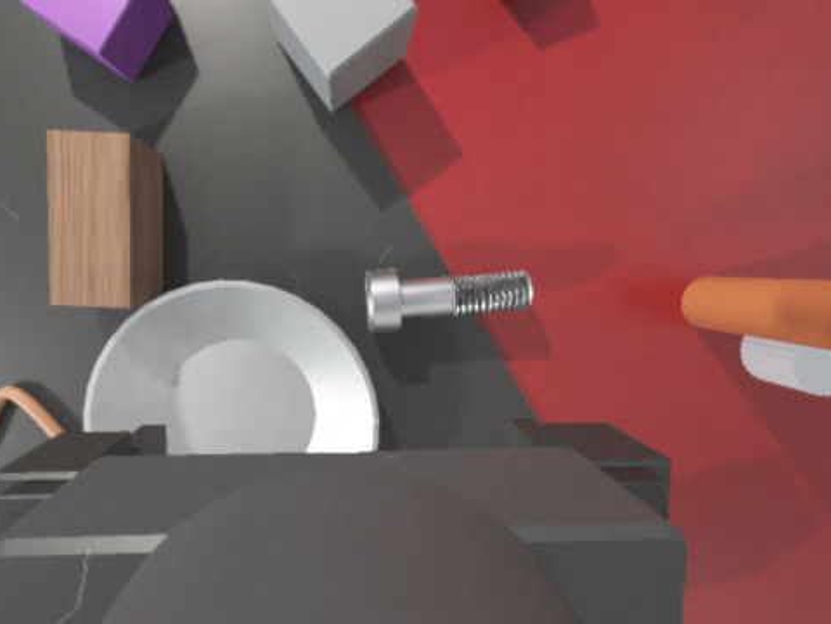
how far the block at (104, 219) from gripper fingers
Answer in mm. No need to be exact. roughly 147 millimetres
How far to go forward till I'm level with the plate at (234, 375), in mm? No need to be exact. roughly 106 millimetres
With depth held fixed, what translation aligns the gripper with pixel (51, 345), in mm? No need to be exact. left: 152 millimetres, up: 12 millimetres
The gripper should point straight at the block at (109, 28). How far must it move in each in-plane direction, in mm? No need to be exact. left: 98 millimetres, up: 156 millimetres
distance left right from fingers to the plate at (234, 375), in mm? No need to be exact. left: 55 millimetres
Along the gripper's pointing direction, how far is the fingertip plane from the cylinder at (802, 312), in mm? No need to be exact. roughly 40 millimetres
